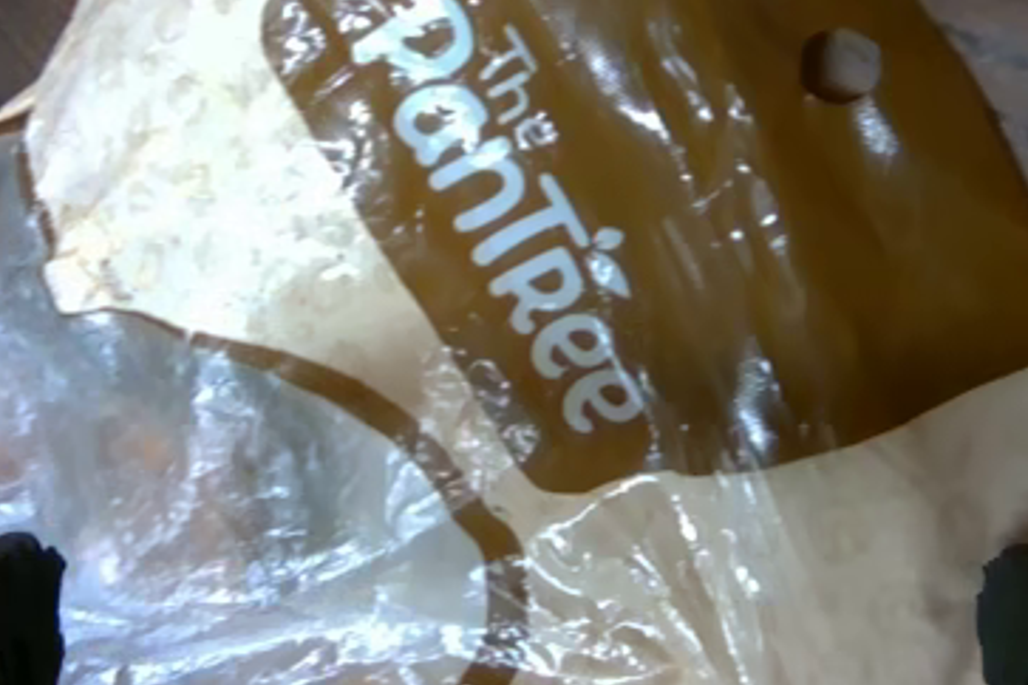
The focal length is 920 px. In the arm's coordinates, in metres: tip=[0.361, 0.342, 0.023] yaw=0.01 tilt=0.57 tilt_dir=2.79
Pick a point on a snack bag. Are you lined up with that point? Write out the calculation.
Snack bag: at (480, 309)
Going straight down, the gripper lands at: (594, 538)
Error right in the image ~ -0.012 m
Error up in the image ~ 0.027 m
Image right, in the arm's axes = (cos(yaw), sin(yaw)) = (cos(0.01), sin(0.01)) = (1.000, 0.010)
Image up, in the arm's axes = (-sin(yaw), cos(yaw)) = (-0.010, 1.000)
Move = error right * image right + error up * image up = -0.012 * (1.000, 0.010) + 0.027 * (-0.010, 1.000) = (-0.012, 0.027) m
Target = tip + move = (0.361, 0.342) + (-0.012, 0.027) = (0.349, 0.369) m
Length of the move = sqrt((-0.012)**2 + 0.027**2) = 0.030 m
Lined up (within 0.02 m)? 0.030 >= 0.02, so no
